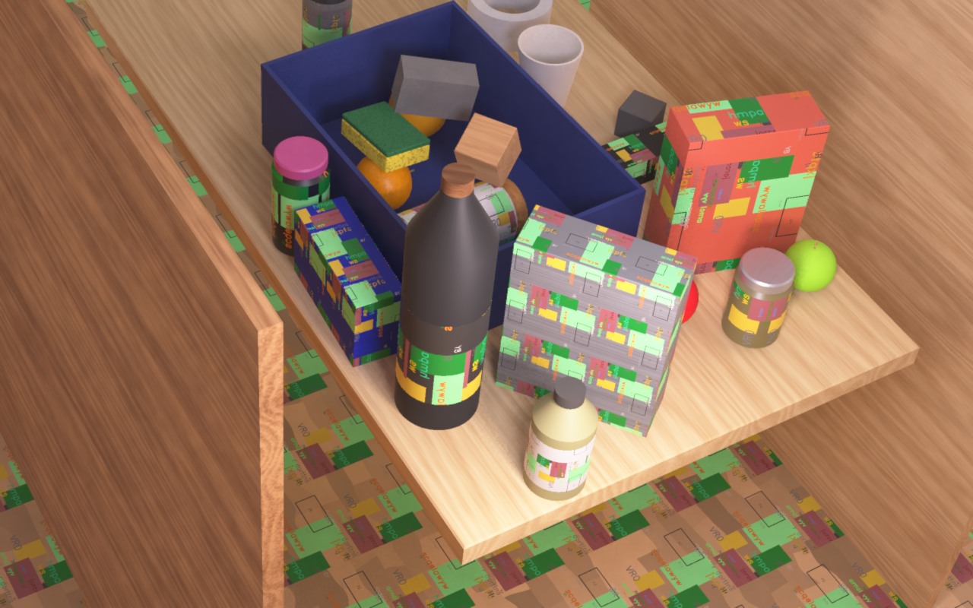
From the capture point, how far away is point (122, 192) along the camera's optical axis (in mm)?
1435

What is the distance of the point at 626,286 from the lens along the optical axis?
5.254 ft

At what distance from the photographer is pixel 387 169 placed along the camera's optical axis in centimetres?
186.3

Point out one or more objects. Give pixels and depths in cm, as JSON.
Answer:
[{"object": "cup", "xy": [551, 58], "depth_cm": 209.0}, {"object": "jar", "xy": [759, 298], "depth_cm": 177.4}]

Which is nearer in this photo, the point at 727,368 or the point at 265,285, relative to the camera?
the point at 727,368

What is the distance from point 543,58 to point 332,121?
0.906 feet

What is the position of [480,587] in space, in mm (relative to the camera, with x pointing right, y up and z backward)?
(-9, -407, -2435)

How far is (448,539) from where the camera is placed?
1650mm

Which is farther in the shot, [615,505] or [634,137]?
[615,505]

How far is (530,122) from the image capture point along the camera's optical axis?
6.438 feet

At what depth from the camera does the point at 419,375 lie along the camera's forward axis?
1.666m

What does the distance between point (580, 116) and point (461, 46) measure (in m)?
0.172

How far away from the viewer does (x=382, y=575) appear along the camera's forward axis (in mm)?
2434

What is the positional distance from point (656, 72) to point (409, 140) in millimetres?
813

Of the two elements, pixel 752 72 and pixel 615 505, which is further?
pixel 615 505

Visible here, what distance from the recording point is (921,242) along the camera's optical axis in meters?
2.178

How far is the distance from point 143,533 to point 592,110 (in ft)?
2.444

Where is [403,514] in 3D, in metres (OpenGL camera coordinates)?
(-0.123, -0.313, -2.511)
